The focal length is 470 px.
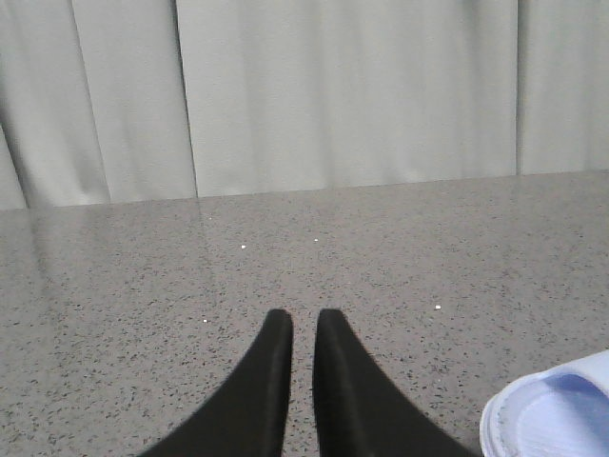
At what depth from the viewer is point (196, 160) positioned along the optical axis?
617mm

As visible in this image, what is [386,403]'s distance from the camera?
0.247ft

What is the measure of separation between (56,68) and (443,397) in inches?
22.49

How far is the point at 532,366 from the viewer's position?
0.864 feet

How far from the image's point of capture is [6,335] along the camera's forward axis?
13.13 inches

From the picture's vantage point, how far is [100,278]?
1.356ft

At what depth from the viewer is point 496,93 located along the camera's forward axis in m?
0.603

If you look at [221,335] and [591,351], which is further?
[221,335]

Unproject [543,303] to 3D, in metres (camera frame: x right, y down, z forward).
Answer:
(0.163, 0.064, 0.323)

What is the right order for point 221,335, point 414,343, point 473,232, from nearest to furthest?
point 414,343
point 221,335
point 473,232

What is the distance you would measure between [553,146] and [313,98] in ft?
1.055

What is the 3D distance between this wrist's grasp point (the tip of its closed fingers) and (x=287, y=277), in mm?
272

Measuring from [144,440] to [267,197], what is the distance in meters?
0.403

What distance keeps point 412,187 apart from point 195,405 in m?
0.427

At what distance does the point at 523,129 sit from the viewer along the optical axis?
0.618 meters

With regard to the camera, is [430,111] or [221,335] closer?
[221,335]

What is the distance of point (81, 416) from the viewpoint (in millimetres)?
251

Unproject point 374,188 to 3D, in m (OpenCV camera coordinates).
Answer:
(0.091, -0.028, 0.614)

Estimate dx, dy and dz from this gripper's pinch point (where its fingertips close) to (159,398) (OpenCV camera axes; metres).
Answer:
(-0.080, 0.071, 0.144)

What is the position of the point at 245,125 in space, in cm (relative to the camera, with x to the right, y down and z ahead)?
(-7.6, -10.8, 60.1)

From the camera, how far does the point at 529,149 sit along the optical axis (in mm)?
625

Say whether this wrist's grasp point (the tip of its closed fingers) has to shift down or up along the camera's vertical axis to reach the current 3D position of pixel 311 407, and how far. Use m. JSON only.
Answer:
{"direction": "down", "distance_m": 0.069}

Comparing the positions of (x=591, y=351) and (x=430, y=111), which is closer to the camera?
(x=591, y=351)

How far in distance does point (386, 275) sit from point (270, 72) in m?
0.322

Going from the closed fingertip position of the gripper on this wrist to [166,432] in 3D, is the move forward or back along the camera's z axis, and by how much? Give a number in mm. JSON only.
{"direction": "forward", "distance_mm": 119}

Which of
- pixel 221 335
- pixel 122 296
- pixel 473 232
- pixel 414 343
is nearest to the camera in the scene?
pixel 414 343

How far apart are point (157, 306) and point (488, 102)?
479mm
